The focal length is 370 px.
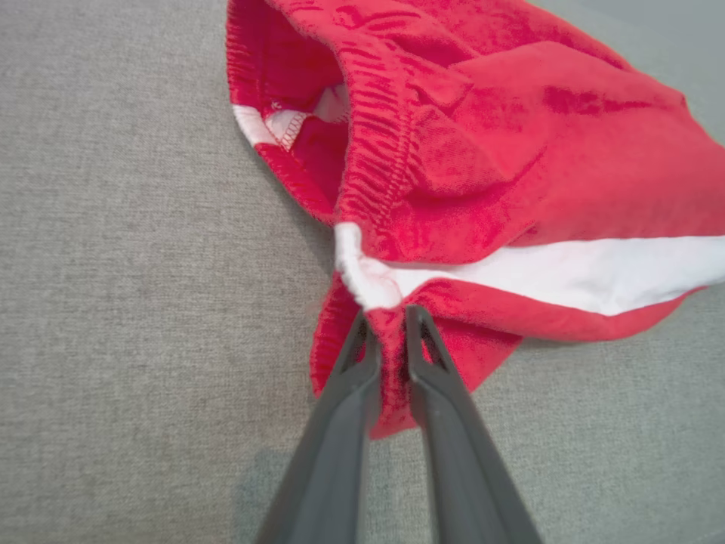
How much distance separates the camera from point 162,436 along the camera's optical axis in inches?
5.40

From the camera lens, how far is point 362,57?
120 mm

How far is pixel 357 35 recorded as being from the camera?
0.406 ft

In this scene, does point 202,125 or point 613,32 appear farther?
point 613,32

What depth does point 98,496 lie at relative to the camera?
128mm

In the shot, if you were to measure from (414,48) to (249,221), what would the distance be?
3.89 inches

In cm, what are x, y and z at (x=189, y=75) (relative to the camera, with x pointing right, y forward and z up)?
(-8.6, 19.5, 9.8)

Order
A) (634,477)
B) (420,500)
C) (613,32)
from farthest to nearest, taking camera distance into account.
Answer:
1. (613,32)
2. (634,477)
3. (420,500)

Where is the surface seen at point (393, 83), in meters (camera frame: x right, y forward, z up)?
(0.010, 0.119, 0.060)

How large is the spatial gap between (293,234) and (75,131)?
0.339 ft

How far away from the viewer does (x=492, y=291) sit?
14.9cm

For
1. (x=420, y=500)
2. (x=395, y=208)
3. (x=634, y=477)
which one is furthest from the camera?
(x=634, y=477)

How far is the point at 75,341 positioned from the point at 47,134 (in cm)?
9.3

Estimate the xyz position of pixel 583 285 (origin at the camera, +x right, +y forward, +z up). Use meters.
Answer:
(0.107, 0.169, -0.007)

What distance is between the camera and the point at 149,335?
147mm

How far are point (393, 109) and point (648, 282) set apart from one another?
16.0 cm

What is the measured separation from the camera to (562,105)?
0.540ft

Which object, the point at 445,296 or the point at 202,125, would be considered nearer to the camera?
the point at 445,296

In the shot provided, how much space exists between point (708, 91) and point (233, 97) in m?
0.474

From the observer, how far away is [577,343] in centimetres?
18.5

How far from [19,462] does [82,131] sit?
0.437 feet

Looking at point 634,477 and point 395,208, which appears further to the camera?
point 634,477

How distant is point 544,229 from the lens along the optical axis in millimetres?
158
